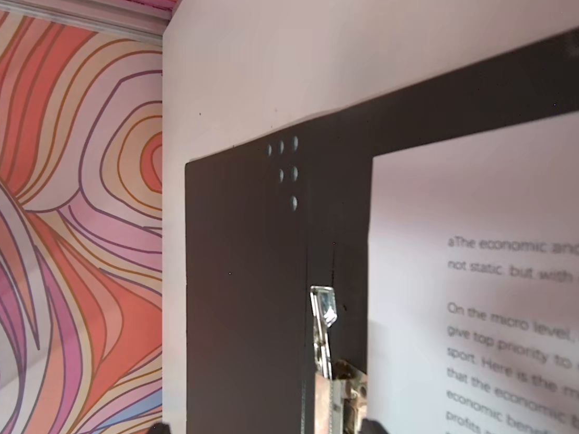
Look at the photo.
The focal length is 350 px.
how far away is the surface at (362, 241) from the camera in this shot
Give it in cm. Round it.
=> 15 centimeters
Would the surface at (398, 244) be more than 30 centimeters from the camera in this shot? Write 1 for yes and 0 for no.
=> 0
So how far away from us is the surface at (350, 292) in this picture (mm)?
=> 156 millimeters
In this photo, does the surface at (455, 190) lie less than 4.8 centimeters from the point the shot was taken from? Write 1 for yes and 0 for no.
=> 0
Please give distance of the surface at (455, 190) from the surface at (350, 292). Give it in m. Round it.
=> 0.06 meters
